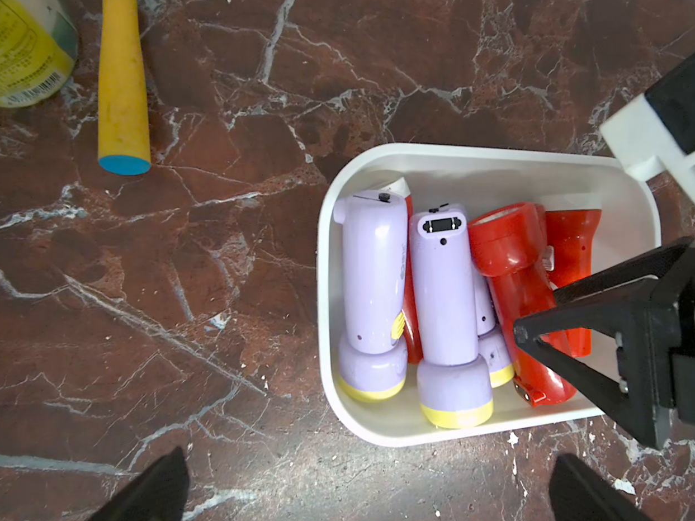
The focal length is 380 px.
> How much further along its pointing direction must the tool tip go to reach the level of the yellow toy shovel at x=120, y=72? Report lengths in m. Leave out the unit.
0.171
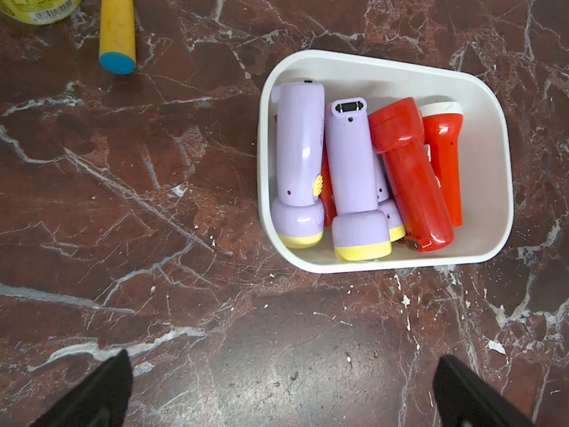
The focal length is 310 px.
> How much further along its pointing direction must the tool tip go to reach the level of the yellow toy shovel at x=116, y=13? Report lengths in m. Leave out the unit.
0.213
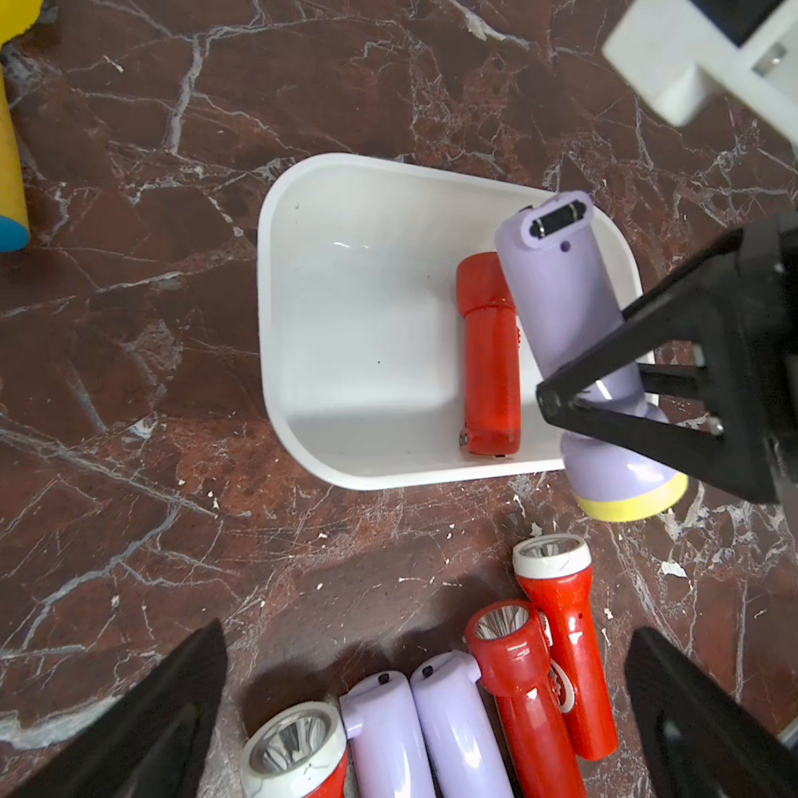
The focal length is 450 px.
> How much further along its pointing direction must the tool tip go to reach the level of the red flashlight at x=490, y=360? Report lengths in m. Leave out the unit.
0.201
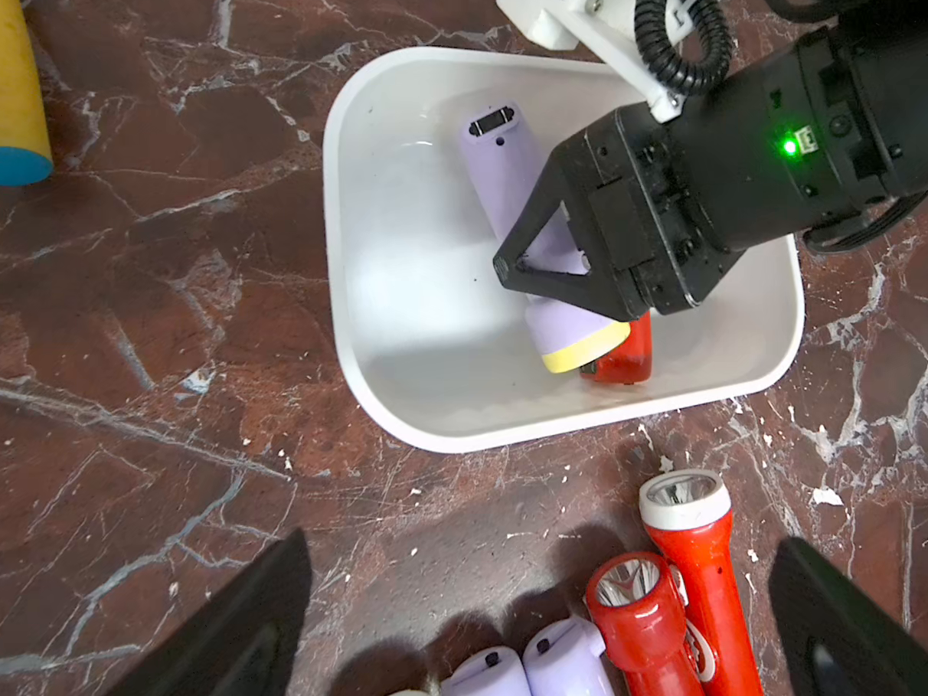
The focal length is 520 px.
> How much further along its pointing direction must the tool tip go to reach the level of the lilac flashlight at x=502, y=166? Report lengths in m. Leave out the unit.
0.169
